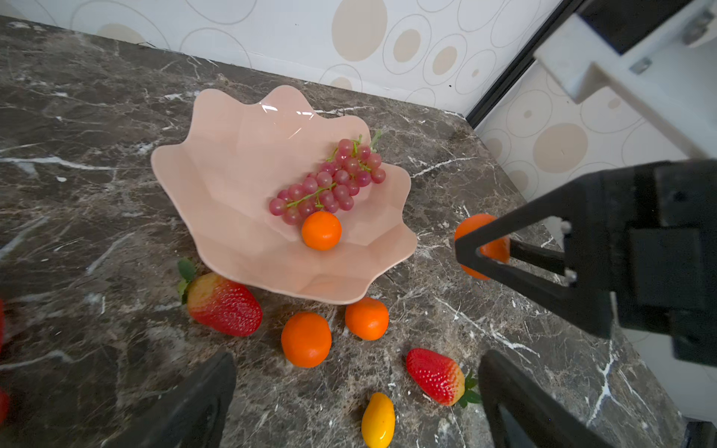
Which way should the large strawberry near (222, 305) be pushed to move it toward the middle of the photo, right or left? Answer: right
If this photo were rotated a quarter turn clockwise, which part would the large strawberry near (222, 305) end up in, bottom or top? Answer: top
